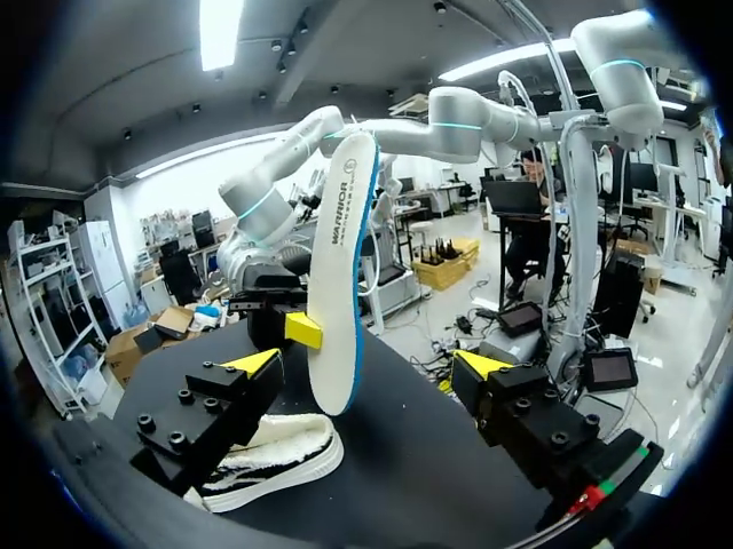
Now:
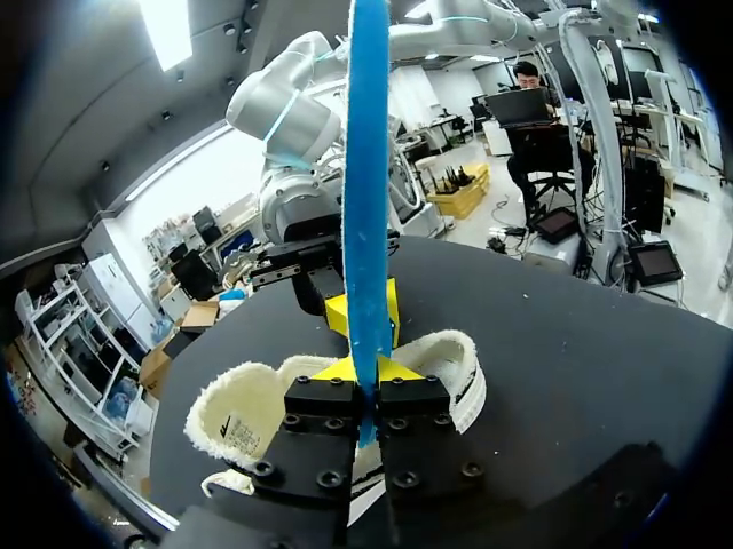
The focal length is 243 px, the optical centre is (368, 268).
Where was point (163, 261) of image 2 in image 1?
[153, 248]
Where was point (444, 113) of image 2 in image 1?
[455, 179]
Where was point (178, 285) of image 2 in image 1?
[161, 277]
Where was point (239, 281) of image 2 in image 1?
[217, 300]
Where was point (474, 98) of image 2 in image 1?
[487, 169]
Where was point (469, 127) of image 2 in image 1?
[475, 196]
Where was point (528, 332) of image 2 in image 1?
[390, 433]
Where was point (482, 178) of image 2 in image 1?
[470, 254]
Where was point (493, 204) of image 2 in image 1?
[474, 281]
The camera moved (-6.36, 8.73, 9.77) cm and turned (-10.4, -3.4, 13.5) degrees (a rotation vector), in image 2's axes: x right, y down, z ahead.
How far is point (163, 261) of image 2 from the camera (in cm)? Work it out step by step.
Match in image 1: (153, 248)
Lens distortion: too large to triangulate
Estimated depth ≈ 331.7 cm
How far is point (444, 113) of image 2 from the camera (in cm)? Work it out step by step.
Match in image 1: (455, 179)
Lens distortion: too large to triangulate
Estimated depth ≈ 532.8 cm
